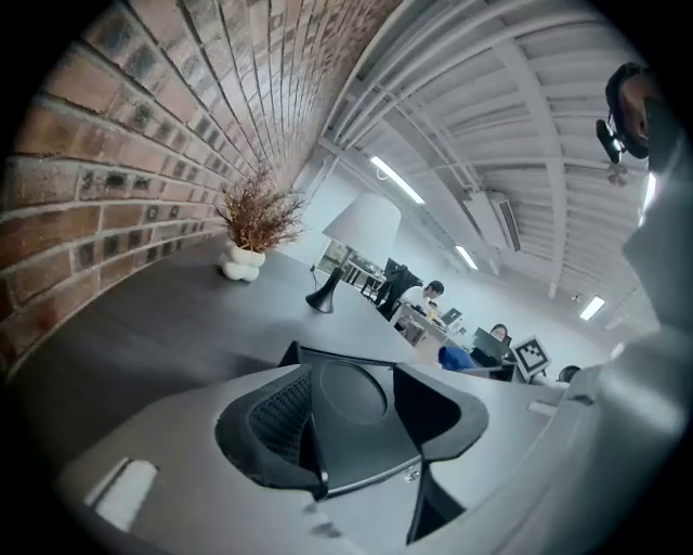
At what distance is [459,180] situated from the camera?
1923 mm

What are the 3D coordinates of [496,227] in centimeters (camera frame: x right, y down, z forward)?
(252.7, -91.6, 222.0)

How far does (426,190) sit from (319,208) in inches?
88.52

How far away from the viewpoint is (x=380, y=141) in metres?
2.326

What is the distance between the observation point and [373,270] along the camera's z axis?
3692 mm

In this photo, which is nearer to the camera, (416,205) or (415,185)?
(415,185)

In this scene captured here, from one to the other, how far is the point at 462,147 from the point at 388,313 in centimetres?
249.2

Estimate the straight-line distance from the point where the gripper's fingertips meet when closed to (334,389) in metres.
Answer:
0.070

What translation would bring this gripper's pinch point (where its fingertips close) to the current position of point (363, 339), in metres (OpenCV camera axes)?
(0.028, 0.120, 0.346)

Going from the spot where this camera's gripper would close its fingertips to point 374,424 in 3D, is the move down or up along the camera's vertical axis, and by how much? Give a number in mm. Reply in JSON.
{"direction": "down", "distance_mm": 87}

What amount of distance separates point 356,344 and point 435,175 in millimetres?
2818

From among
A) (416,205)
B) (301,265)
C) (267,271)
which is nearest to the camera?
(267,271)

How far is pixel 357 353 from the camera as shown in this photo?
37.0 centimetres

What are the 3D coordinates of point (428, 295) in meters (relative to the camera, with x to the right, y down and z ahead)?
(1.029, 0.209, 2.059)

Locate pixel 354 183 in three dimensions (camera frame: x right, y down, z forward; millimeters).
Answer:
(86, -2200, 3438)

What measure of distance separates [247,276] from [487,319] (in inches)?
199.61

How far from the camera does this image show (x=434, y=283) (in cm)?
205.3

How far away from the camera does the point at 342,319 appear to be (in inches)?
20.30

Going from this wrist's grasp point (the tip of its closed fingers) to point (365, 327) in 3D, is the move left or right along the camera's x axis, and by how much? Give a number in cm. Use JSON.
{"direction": "right", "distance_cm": 4.2}

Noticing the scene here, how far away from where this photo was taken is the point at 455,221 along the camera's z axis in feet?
10.366

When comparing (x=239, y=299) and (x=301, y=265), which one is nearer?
(x=239, y=299)

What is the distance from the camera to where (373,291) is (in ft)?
12.030

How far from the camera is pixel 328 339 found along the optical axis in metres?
0.363

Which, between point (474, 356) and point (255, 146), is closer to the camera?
point (255, 146)

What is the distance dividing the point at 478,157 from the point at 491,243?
1944 millimetres

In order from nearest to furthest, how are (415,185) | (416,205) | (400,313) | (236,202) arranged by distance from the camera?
(236,202) → (400,313) → (415,185) → (416,205)

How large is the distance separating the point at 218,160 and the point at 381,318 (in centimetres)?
92.2
